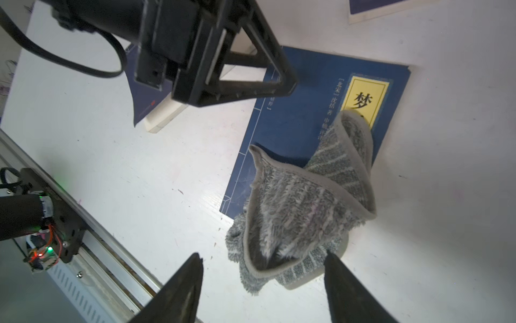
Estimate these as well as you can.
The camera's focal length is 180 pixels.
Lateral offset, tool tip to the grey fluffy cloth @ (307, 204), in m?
right: 0.037
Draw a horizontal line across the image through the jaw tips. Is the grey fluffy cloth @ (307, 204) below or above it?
above
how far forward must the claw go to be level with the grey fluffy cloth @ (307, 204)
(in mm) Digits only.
49
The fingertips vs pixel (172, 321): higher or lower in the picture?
higher
